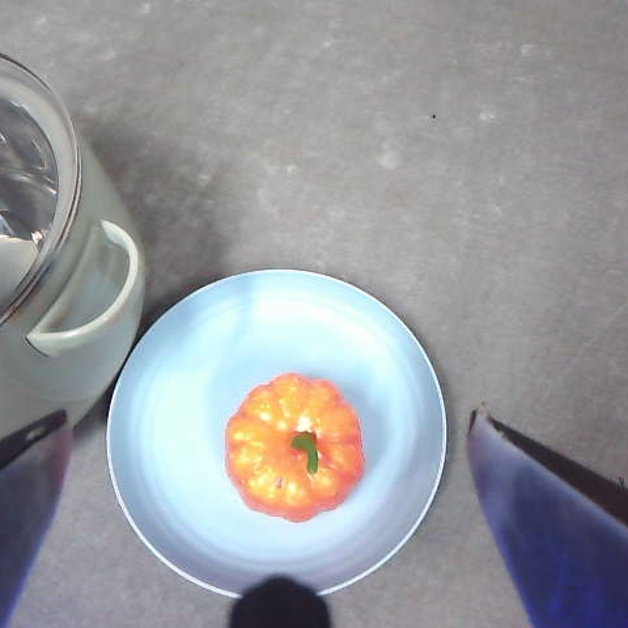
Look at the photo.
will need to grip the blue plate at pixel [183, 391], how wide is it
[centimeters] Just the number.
20.2

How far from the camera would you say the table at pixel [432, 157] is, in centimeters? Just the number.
45.6

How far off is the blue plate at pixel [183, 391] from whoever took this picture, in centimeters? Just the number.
38.7

